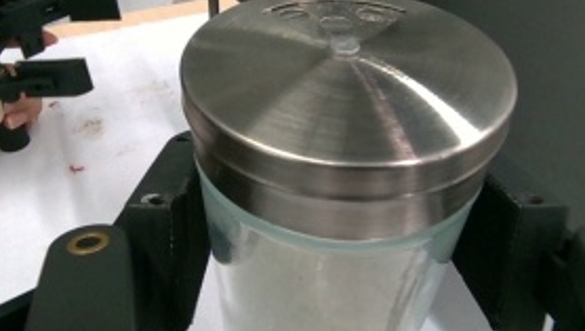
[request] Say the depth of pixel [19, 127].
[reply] About 35.0 centimeters.
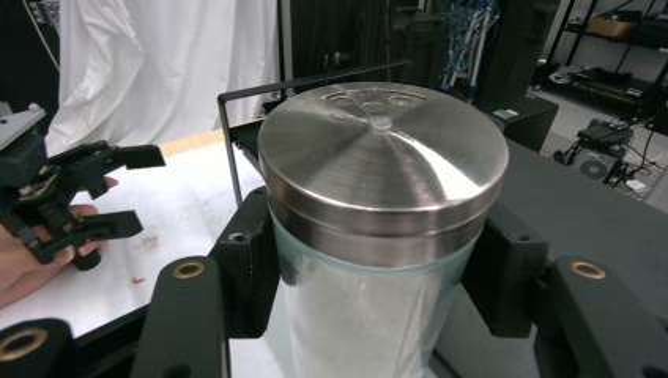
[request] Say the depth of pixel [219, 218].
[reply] About 42.3 centimeters.
